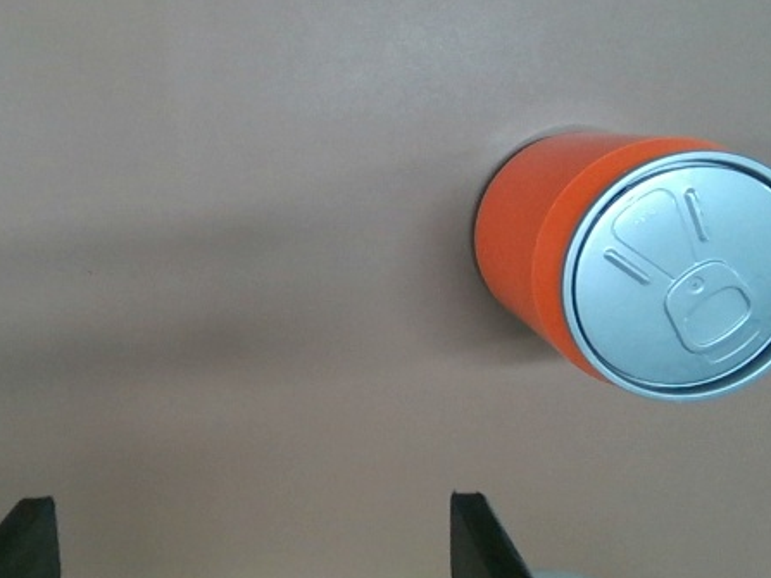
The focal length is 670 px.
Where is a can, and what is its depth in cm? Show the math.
Position in the image: (661, 257)
Endpoints: (597, 377), (695, 138)
Span in the image = sqrt((695 - 597)^2 + (377 - 138)^2) = 258 px
Physical span ≈ 16.6 cm
Distance = focal length * physical span / span in the image = 670 * 16.6 / 258 = 43.1 cm
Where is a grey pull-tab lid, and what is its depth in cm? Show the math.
Position in the image: (692, 275)
Endpoints: (692, 154), (692, 397)
Span in the image = 397 - 154 = 243 px
Physical span ≈ 16.2 cm
Distance = focal length * physical span / span in the image = 670 * 16.2 / 243 = 44.7 cm
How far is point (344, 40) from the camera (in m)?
0.588
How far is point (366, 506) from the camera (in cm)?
68.2
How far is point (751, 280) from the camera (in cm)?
42.7
